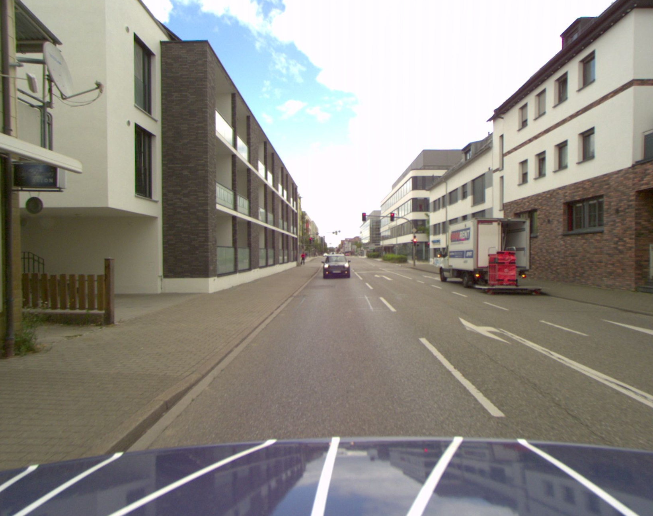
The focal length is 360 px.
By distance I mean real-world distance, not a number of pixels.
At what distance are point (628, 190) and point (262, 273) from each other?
1807cm

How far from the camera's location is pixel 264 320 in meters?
9.16

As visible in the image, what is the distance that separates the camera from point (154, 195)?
13.2 m

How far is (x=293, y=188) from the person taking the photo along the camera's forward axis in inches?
1560

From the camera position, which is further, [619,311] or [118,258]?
[118,258]

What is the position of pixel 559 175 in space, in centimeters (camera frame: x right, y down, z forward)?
(1055, -371, 1609)

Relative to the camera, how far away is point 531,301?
40.3ft

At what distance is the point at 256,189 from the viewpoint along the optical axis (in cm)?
2131

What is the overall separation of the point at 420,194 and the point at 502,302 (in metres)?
51.5

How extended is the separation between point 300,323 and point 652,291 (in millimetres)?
11479

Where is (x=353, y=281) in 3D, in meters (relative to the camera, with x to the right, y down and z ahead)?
(1.57, 1.35, 20.51)

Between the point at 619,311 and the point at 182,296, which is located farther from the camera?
the point at 182,296

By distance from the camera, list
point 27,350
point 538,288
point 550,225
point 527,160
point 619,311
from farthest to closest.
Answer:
point 527,160, point 550,225, point 538,288, point 619,311, point 27,350

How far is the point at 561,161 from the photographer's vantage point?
16268 mm

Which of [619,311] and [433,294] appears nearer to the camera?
[619,311]

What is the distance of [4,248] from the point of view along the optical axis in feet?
17.0

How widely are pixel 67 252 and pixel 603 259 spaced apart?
19.9 meters

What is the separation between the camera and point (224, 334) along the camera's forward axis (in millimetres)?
7699

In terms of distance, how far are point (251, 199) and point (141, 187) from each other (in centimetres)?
777

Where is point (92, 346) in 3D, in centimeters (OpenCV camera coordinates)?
(-417, 157, 659)

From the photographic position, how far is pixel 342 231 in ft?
238

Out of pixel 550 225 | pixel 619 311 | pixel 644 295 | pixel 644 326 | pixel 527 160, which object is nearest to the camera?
pixel 644 326

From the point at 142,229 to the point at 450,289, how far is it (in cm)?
1266
